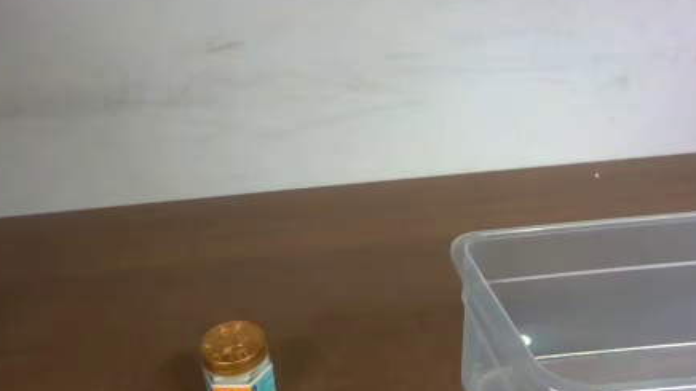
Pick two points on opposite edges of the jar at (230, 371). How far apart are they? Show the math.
Physical size ≈ 3.8 cm
Edge pixels: (205, 375), (271, 366)
Size in pixels = √((271 - 205)² + (375 - 366)²) = 67 px
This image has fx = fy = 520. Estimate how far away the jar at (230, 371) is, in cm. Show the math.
Distance from the camera = focal length × physical size / size in pixels = 520 × 3.8 / 67 = 29.5 cm
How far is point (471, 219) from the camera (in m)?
0.525
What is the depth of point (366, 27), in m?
0.547
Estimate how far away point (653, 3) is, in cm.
55.8
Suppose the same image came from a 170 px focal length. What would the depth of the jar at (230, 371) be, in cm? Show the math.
Distance from the camera = focal length × physical size / size in pixels = 170 × 3.8 / 67 = 9.6 cm
